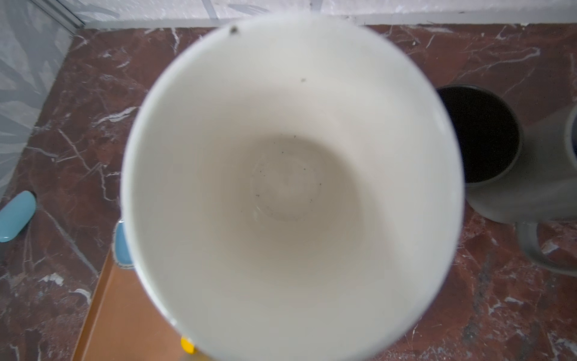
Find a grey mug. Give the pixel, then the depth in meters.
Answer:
[487,149], 0.176 meters

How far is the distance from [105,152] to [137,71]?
161 millimetres

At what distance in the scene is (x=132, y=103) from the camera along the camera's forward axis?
385mm

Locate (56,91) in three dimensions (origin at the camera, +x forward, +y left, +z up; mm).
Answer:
(446, 495, 188)

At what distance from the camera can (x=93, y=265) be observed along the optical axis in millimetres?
327

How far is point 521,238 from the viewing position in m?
0.208

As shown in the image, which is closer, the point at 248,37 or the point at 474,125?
the point at 248,37

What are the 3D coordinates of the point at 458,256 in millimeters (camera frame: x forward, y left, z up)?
(223, -196, -77)

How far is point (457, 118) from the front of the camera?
7.35 inches

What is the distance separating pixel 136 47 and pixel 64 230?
1.160 ft

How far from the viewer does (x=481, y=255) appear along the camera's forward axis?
8.59 inches

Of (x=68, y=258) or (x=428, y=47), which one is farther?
(x=68, y=258)

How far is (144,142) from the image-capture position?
0.162ft

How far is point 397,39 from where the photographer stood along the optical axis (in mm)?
292

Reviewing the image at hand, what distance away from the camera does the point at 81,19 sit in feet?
1.617

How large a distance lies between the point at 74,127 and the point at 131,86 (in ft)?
0.473

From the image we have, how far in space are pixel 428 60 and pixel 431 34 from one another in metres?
0.040

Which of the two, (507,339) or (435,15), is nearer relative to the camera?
(507,339)
